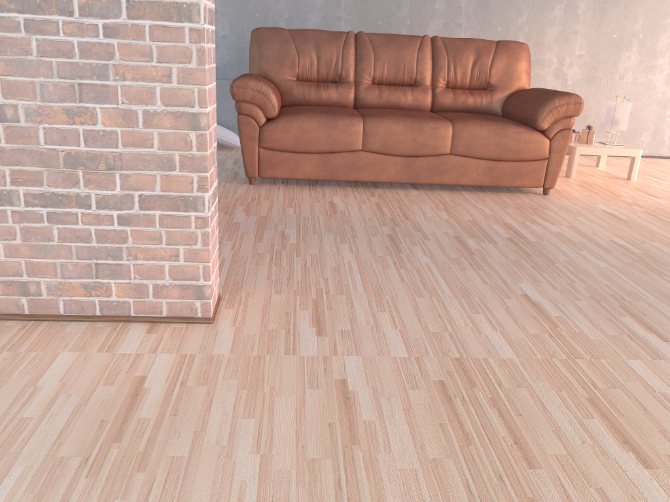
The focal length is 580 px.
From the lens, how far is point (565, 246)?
9.18ft

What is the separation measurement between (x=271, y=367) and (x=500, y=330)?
0.78 meters

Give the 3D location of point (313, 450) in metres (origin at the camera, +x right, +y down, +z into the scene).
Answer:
(-0.05, 0.44, 1.29)

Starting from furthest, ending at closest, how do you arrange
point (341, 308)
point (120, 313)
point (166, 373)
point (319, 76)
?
point (319, 76) → point (341, 308) → point (120, 313) → point (166, 373)

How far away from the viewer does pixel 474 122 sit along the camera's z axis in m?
3.65

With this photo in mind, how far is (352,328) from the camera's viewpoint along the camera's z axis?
1.86 m

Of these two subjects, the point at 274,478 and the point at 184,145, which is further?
the point at 184,145

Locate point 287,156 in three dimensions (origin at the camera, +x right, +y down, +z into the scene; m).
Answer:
(-0.29, -0.59, 3.59)

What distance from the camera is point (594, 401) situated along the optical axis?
153cm

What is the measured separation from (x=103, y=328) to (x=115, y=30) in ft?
2.84

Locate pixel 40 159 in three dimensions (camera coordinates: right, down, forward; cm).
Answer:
(-83, -26, 164)

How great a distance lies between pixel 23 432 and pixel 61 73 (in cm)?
93

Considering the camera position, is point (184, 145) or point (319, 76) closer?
point (184, 145)

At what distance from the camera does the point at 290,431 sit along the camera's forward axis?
1350mm

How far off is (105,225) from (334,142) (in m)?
2.05

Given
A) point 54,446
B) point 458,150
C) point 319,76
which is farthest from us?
point 319,76

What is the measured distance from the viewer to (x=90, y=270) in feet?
5.78

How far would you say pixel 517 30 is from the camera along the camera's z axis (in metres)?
5.10

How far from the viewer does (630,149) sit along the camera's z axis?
14.3 ft

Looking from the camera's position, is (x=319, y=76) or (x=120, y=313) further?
(x=319, y=76)

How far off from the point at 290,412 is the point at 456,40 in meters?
3.55

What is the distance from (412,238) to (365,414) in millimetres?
1463

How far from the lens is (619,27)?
16.9 feet
